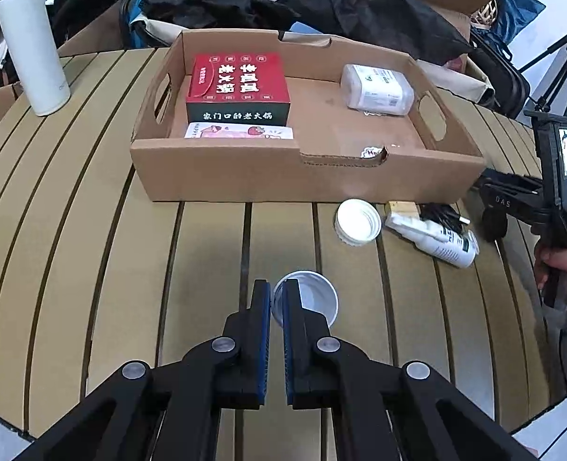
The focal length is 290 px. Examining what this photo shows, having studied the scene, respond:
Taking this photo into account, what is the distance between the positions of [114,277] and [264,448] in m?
0.168

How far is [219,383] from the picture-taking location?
2.69 inches

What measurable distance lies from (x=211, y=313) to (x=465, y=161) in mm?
245

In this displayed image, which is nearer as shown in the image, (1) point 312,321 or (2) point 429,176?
(1) point 312,321

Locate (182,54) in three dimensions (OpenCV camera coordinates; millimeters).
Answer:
(-121, -211, 289)

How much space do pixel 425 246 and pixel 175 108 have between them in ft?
0.966

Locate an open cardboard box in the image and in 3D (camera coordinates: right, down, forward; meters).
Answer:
(305,177), at (0.017, -0.041, 0.223)

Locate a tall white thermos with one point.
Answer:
(29,40)

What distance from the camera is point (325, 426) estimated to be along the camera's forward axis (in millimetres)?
169

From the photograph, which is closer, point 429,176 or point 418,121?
point 429,176

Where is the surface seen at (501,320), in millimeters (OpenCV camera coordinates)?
(225, 96, 227)

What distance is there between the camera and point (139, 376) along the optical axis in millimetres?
61

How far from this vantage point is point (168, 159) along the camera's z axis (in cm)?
18.9

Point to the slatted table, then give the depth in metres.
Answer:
[89, 272], 0.195 metres

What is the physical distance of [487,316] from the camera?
0.749 feet

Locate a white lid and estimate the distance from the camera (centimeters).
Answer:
(358, 220), 24.2 centimeters

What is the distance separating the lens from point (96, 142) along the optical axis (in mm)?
258

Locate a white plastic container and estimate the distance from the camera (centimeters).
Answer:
[376,89], 30.1 centimeters

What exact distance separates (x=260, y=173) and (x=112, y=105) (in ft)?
0.770

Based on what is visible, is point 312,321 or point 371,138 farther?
point 371,138

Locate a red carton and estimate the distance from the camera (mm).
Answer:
[236,85], 277 mm

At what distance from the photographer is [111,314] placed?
0.603 feet

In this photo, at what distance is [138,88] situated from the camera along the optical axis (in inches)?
12.18
